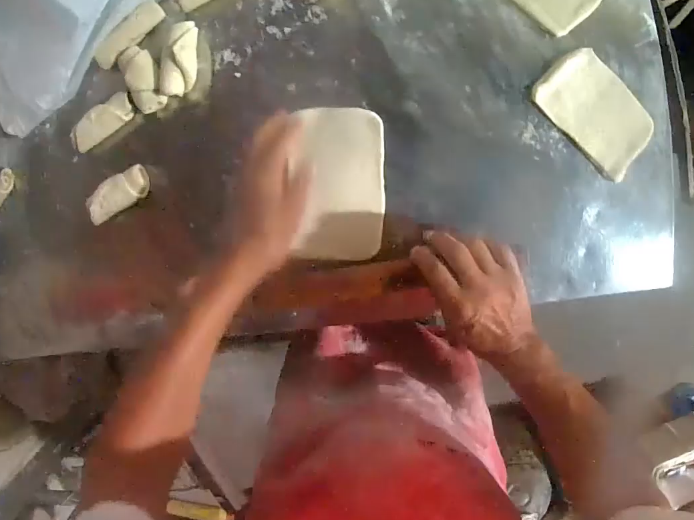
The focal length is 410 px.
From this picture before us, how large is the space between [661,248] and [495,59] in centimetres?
33.4

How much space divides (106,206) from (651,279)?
0.72 meters

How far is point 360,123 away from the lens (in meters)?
0.44

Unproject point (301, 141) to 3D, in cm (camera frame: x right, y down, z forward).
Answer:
(-5.3, -13.1, 44.1)

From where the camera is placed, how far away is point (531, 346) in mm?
372

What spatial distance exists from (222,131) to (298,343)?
1.298ft

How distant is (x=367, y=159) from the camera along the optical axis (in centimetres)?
44.4

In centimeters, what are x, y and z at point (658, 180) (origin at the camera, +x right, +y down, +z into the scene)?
(39.8, -12.0, 41.7)

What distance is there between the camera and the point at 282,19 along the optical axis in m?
0.44

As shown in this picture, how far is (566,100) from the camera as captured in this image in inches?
16.37

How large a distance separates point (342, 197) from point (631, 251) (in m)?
0.37

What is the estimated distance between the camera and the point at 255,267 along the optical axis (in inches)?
14.23

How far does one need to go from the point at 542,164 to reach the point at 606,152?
9.1 cm

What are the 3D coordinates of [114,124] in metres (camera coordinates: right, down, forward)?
(-0.312, -0.182, 0.457)

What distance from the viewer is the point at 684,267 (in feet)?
4.24

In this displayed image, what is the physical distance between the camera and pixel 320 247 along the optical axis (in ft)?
1.52

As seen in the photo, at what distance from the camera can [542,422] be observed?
35.6 centimetres
